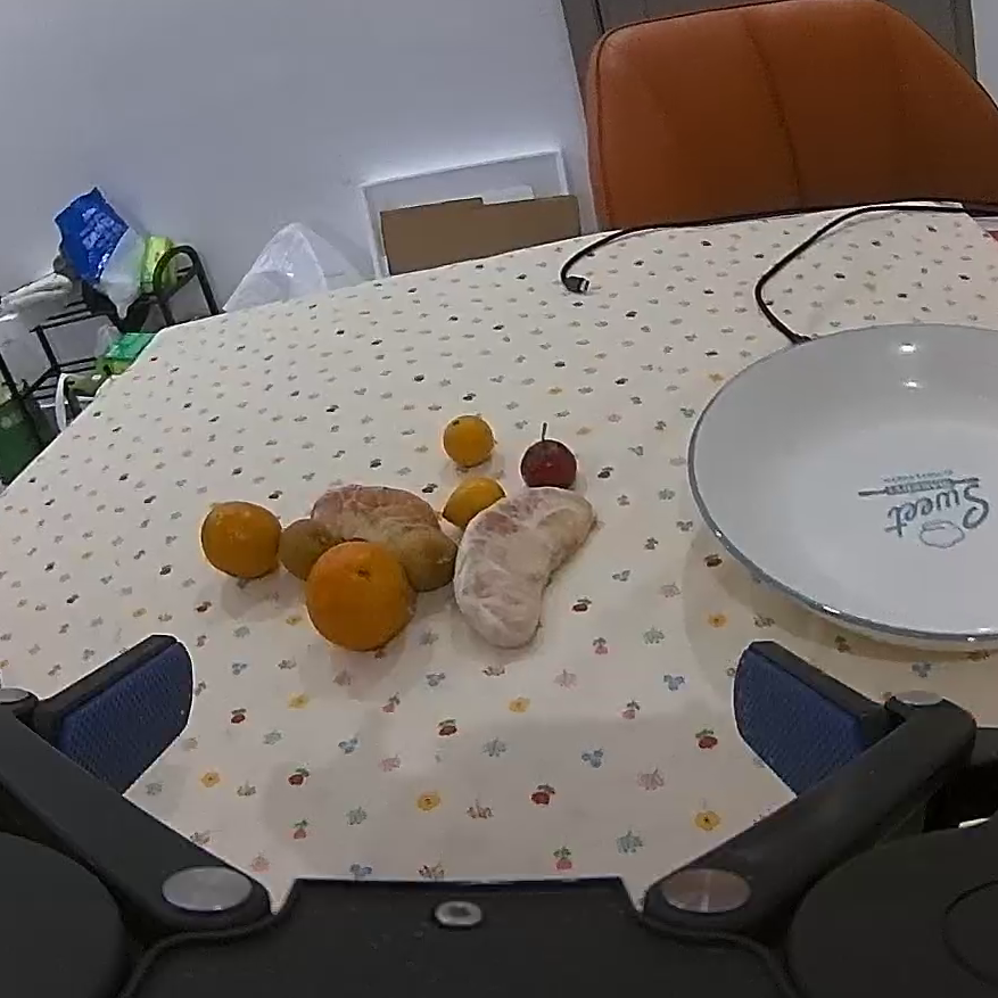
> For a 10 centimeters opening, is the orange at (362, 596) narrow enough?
yes
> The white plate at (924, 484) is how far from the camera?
32.7 centimeters
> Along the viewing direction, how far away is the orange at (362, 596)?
32.4 centimeters
